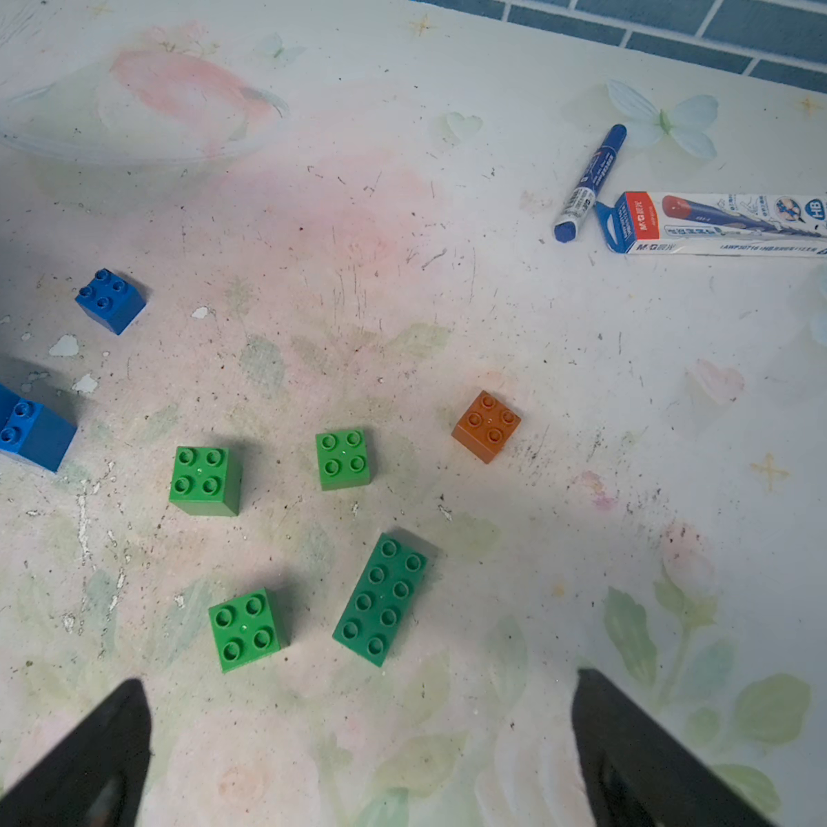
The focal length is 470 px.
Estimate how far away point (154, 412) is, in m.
0.327
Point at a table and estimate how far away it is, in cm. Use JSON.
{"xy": [613, 501], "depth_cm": 30.8}
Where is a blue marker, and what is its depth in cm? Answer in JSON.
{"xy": [588, 182], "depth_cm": 37.1}
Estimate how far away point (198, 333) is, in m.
0.348
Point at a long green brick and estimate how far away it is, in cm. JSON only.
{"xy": [382, 600], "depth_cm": 26.8}
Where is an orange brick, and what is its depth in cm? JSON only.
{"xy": [487, 424], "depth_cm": 30.4}
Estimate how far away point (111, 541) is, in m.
0.296
